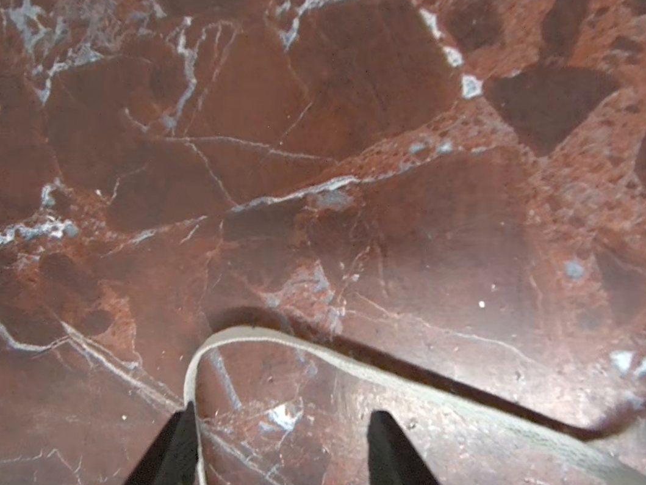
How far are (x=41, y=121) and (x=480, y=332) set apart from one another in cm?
16.4

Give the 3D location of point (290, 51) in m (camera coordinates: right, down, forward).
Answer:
(-0.010, -0.055, 0.121)

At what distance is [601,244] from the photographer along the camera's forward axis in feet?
0.421

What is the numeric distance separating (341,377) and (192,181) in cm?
8.1

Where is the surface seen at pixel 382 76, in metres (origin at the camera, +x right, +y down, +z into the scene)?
(0.017, -0.047, 0.121)

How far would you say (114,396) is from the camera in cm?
16.1

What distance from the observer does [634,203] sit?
0.408 feet

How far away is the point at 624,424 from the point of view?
0.142 m

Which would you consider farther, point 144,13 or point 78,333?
point 78,333

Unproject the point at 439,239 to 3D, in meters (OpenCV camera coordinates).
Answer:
(0.035, -0.001, 0.132)

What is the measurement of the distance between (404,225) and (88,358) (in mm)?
130

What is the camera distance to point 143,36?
0.124m

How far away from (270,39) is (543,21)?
7.6 cm

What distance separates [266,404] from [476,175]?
0.338 feet

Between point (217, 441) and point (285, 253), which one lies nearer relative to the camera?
point (285, 253)

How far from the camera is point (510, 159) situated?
0.124 m

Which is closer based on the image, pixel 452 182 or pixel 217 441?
pixel 452 182

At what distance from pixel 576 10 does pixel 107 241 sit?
0.529 ft

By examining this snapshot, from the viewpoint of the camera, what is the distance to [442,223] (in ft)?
0.430

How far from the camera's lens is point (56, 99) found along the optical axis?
132 millimetres

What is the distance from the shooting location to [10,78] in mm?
132
